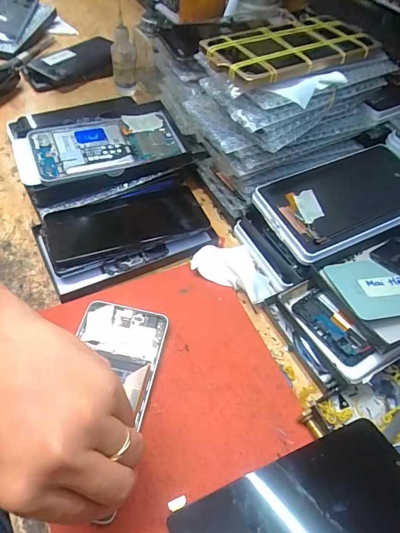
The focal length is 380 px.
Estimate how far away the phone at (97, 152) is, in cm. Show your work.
Opposite edges: (34, 160), (175, 131)
Physical size parallel to the image plane ≈ 16.2 cm
Apparent size = √((175 − 34)² + (160 − 131)²) = 144 px
Depth = focal length × physical size ÷ apparent size = 380 × 16.2 ÷ 144 = 42.8 cm
